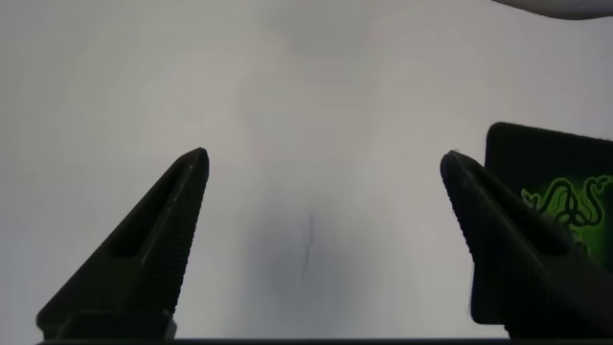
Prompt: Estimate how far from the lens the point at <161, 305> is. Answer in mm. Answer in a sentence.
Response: That's 79 millimetres.

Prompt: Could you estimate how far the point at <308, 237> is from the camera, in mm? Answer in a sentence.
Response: That's 330 millimetres.

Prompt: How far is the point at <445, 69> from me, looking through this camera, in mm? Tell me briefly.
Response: About 370 millimetres.

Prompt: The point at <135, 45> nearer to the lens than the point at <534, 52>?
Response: yes

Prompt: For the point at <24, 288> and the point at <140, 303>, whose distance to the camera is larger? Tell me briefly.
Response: Probably the point at <24, 288>.

